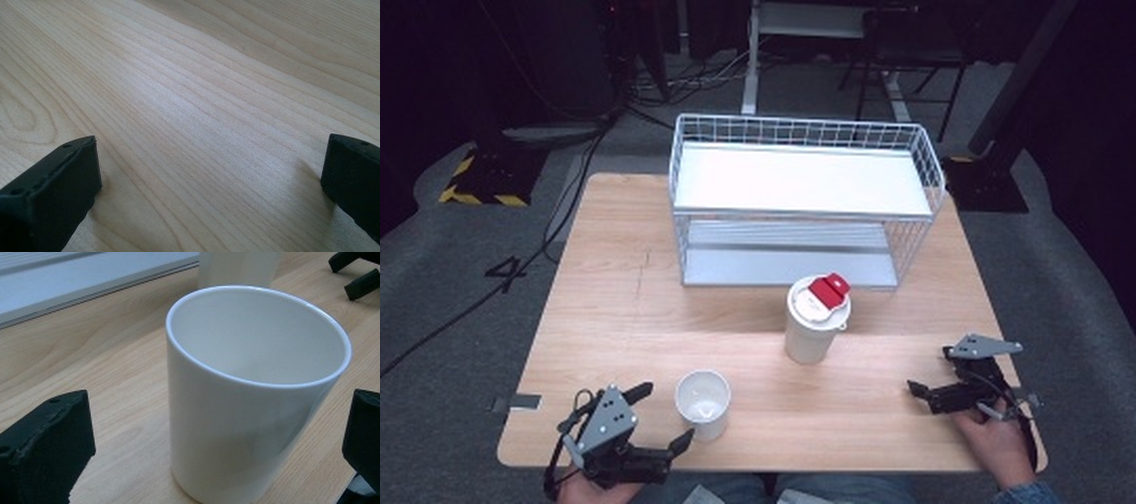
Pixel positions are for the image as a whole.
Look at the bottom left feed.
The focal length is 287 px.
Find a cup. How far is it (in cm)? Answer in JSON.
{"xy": [250, 390], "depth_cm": 9.4}
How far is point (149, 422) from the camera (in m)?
0.207
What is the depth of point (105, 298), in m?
0.321
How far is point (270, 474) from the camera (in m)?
0.145
